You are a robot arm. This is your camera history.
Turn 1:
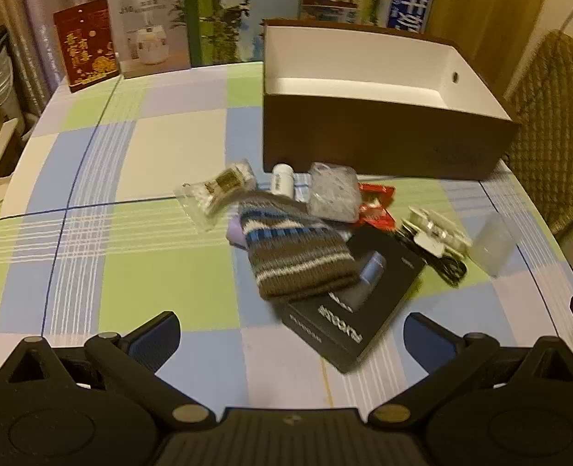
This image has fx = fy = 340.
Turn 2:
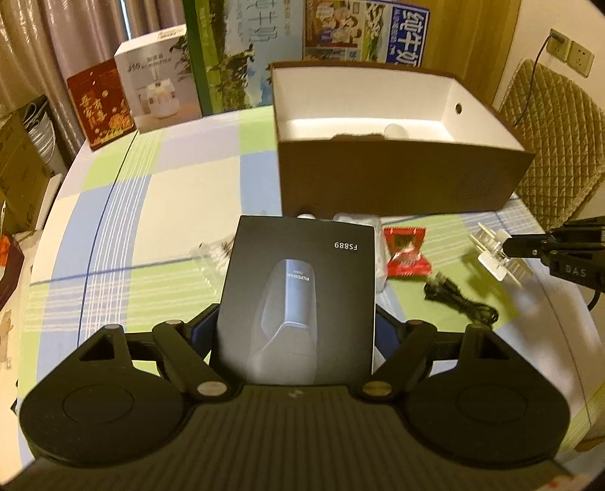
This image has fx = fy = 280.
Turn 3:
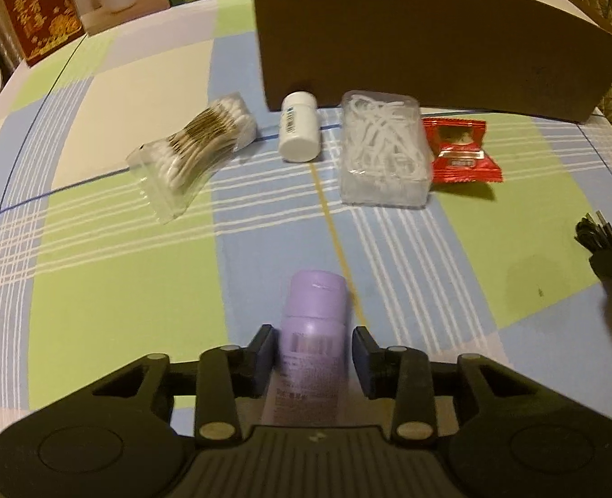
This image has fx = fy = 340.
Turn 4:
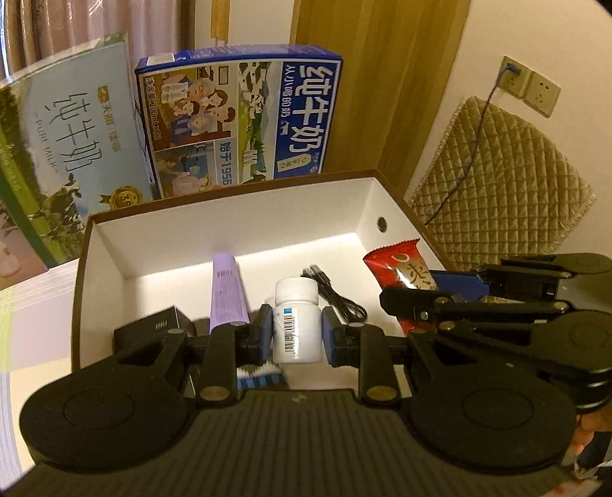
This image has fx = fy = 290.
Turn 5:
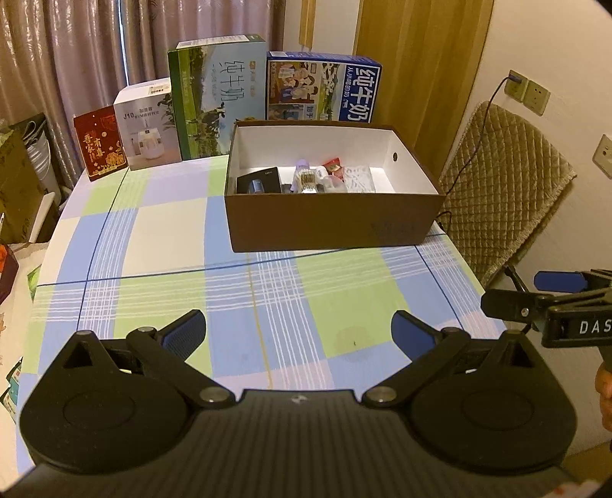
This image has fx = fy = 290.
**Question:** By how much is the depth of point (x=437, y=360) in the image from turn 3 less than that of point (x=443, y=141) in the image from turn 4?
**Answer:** 50.3 cm.

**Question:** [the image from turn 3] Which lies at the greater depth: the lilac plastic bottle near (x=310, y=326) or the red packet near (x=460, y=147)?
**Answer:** The red packet.

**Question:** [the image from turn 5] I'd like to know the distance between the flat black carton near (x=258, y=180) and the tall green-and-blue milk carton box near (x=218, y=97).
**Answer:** 22.4 cm.

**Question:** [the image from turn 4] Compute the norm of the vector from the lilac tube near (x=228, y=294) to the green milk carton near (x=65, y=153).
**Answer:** 25.2 cm.

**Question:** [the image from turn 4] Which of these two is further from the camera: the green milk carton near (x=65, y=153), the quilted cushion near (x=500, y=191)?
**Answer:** The quilted cushion.

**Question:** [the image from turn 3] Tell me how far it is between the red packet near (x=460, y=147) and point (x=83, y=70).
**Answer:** 42.3 cm.

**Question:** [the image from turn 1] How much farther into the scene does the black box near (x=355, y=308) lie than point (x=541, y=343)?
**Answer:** 20.5 cm.

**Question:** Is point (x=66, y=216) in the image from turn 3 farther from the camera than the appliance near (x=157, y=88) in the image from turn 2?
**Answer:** No.

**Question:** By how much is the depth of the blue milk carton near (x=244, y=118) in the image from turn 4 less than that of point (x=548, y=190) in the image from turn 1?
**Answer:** 36.7 cm.

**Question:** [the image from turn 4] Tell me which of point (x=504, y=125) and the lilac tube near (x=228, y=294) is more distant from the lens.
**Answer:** Point (x=504, y=125).

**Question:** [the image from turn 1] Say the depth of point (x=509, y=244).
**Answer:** 38.0 cm.

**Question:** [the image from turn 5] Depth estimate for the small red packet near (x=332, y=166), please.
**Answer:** 59.5 cm.

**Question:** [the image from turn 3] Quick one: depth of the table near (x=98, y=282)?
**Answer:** 18.6 cm.

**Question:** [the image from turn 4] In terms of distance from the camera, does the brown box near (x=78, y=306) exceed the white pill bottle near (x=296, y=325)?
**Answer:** Yes.

